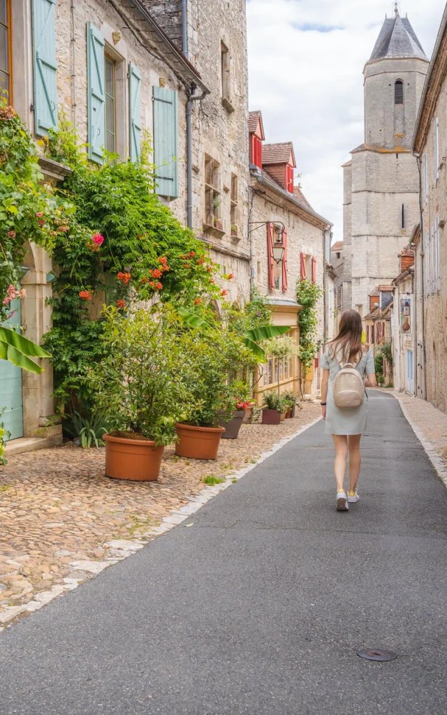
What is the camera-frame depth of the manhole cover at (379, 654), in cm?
289.6
